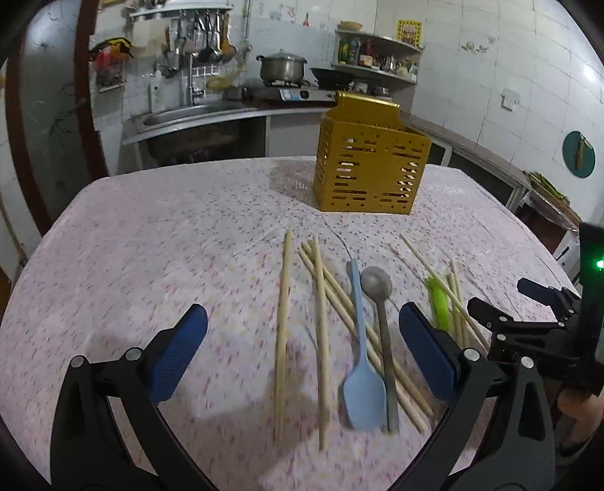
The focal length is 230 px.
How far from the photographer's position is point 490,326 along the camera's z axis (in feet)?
0.417

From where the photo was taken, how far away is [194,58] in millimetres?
842

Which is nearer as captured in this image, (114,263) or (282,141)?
(114,263)

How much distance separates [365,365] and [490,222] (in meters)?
0.416

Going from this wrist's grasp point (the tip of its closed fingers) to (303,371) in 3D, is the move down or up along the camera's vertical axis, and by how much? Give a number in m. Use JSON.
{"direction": "down", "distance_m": 0.065}

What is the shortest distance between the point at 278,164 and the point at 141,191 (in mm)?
259

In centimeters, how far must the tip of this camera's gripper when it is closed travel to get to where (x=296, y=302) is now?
8.0

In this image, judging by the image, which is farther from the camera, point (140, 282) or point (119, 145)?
point (119, 145)

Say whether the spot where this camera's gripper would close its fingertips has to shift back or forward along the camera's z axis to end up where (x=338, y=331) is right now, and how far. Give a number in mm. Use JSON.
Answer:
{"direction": "forward", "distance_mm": 58}

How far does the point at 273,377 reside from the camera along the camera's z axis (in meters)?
0.152

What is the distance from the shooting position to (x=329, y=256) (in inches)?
10.08

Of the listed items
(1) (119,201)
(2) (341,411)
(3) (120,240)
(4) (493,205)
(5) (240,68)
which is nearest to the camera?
(2) (341,411)

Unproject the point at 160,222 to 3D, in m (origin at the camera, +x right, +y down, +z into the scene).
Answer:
(-0.189, -0.025, 0.271)

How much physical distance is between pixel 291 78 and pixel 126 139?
86.7cm

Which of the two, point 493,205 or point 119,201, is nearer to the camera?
point 119,201

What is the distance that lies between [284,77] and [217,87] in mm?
413

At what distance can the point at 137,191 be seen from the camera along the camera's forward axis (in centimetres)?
32.9

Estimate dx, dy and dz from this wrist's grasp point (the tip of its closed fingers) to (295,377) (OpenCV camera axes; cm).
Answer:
(-0.5, 6.8, 2.4)

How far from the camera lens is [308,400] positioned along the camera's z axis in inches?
5.54

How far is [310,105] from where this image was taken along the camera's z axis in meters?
1.020

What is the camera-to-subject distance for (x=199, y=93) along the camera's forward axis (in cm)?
98.6

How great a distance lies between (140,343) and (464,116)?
210.6 centimetres

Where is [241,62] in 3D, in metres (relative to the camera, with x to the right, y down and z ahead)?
(-0.364, -1.084, 1.078)

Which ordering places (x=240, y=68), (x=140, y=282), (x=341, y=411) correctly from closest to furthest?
(x=341, y=411) < (x=140, y=282) < (x=240, y=68)

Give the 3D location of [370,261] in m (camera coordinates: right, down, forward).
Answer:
(0.078, 0.023, 0.256)

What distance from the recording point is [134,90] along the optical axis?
0.808 metres
